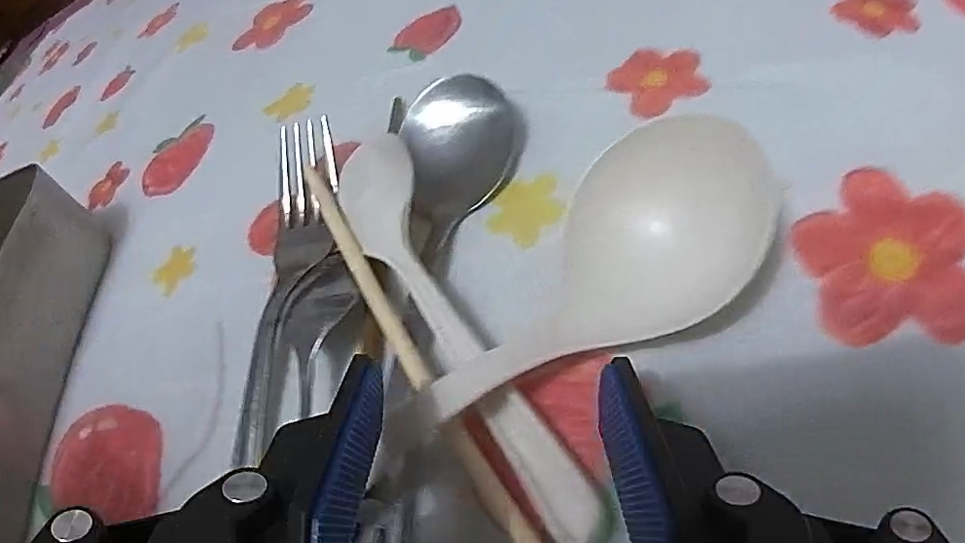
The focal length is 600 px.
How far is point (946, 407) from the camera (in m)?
0.104
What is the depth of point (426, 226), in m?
0.181
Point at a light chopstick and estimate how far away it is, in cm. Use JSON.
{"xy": [391, 323], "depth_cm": 15.6}
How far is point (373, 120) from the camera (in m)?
0.232
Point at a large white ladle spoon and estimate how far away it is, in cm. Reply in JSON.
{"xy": [670, 233], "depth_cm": 14.0}
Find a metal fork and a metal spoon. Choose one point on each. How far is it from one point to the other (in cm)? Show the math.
Metal fork: at (301, 194), depth ≈ 21.2 cm
Metal spoon: at (466, 145), depth ≈ 18.3 cm
Difference across the image ≈ 6.3 cm
Depth difference = 21.2 - 18.3 = 2.9 cm
Distance = √(difference across the image² + depth difference²) = √(6.3² + 2.9²) = 6.9 cm
